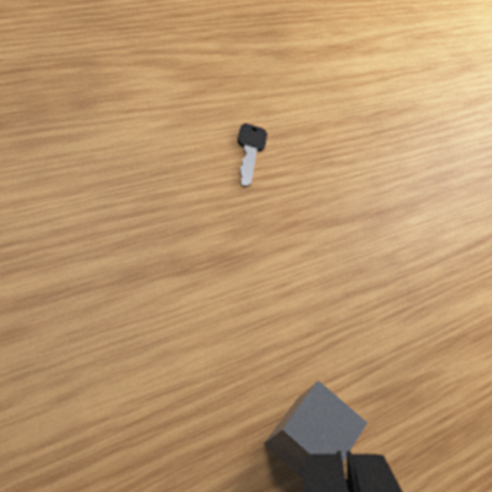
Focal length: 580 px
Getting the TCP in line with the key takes 3.3 centimetres left and 3.6 centimetres up.
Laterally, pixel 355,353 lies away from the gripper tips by 3.1 centimetres right.
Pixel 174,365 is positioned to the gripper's left.
